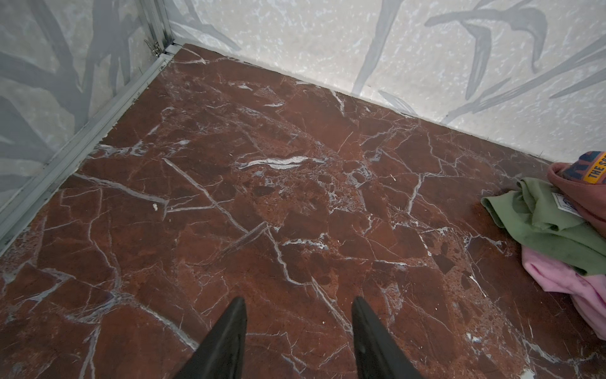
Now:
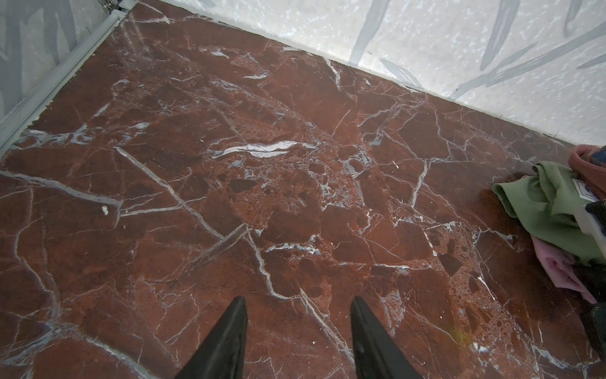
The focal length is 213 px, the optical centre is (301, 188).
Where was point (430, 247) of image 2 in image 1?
[425, 248]
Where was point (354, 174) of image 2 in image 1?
[357, 185]
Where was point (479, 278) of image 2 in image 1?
[471, 277]
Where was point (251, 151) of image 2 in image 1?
[270, 163]
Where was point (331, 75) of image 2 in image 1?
[336, 104]
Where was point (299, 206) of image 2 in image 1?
[310, 209]
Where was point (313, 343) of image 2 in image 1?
[323, 323]
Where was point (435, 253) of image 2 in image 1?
[429, 253]
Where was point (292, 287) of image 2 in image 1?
[305, 275]
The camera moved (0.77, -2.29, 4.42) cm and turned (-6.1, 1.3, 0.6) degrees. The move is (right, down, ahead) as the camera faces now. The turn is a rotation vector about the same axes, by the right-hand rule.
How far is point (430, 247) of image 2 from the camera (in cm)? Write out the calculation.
Match in image 1: (425, 248)
Lens distortion: small
Without the rotation = (425, 248) rotated by (6.1, -1.3, -0.6) degrees = (416, 222)
Shift in y = 222 - 247 = -25 px
Pixels from centre = 222 - 188 = 34 px
Depth = (focal length * move down - pixels from centre * move ahead) / shift = (213 * (-2.29) - 34 * 4.42) / (-25) = (-487.77 - 150.28) / (-25) = -638.05 / (-25) = 25.5 cm
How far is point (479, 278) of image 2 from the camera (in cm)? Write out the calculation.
Match in image 1: (471, 277)
Lens distortion: small, but non-square pixels can throw off triangulation
Depth ~ 25.2 cm
